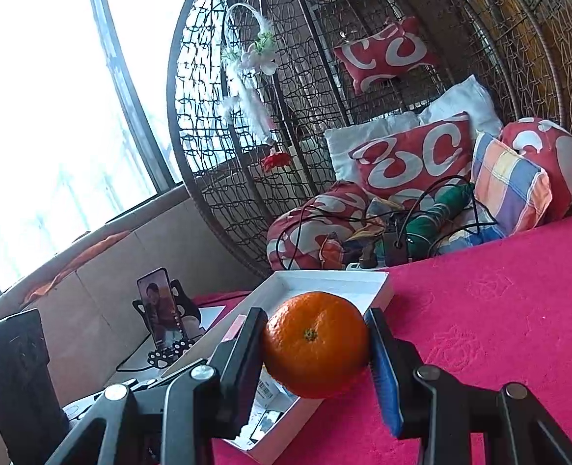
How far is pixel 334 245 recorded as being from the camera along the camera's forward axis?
60.6 centimetres

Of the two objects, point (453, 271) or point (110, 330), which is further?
point (110, 330)

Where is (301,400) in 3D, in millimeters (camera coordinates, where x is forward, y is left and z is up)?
(271, -12, -168)

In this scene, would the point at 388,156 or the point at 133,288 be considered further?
the point at 388,156

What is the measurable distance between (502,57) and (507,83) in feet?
0.270

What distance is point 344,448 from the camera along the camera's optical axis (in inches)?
8.98

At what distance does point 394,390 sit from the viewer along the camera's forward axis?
66 mm

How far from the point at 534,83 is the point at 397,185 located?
490mm

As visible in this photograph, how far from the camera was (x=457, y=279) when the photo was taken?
0.364m

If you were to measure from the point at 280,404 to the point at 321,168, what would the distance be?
0.799 m

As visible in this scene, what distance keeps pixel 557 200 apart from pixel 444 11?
2.398 ft

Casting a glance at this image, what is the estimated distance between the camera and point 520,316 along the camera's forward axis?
9.65 inches

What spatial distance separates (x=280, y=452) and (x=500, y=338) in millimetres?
258

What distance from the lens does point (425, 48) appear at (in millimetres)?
741

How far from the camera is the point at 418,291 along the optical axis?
0.389 meters

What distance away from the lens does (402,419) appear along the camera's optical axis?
0.190ft

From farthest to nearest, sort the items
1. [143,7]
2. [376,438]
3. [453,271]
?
[143,7] > [453,271] > [376,438]

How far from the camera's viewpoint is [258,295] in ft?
1.804

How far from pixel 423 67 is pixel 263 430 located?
108.1 cm

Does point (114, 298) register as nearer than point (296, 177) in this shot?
Yes

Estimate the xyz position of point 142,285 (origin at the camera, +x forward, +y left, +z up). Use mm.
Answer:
(539, 282, -101)

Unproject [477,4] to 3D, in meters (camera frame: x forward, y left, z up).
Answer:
(0.572, -0.553, 0.698)

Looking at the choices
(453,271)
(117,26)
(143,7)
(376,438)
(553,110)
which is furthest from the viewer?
(143,7)
